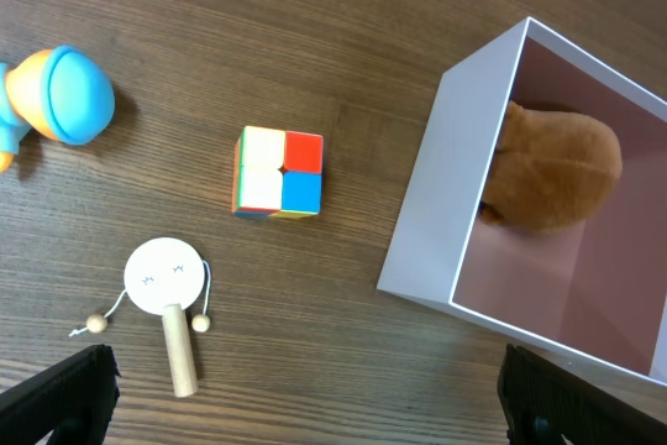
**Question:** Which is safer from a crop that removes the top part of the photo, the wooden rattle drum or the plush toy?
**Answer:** the wooden rattle drum

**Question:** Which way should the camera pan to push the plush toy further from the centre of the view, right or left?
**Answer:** left

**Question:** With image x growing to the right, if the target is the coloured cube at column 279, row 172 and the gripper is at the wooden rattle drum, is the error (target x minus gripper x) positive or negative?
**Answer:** positive

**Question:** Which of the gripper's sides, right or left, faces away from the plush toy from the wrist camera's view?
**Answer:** left

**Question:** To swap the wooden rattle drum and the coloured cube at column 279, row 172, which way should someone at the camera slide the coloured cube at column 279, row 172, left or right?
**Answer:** left

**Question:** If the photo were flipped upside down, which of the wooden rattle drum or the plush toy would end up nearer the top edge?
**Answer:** the wooden rattle drum

